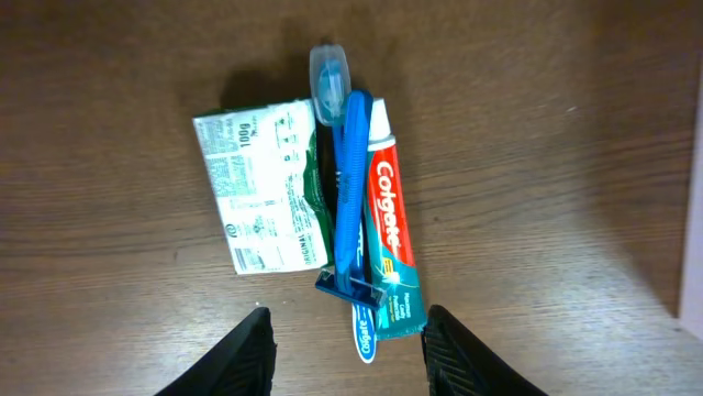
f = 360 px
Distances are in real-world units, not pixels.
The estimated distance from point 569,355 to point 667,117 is 152 mm.
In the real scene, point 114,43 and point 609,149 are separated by 269 mm, point to point.
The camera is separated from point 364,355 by 226 mm.
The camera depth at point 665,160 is 188 mm.
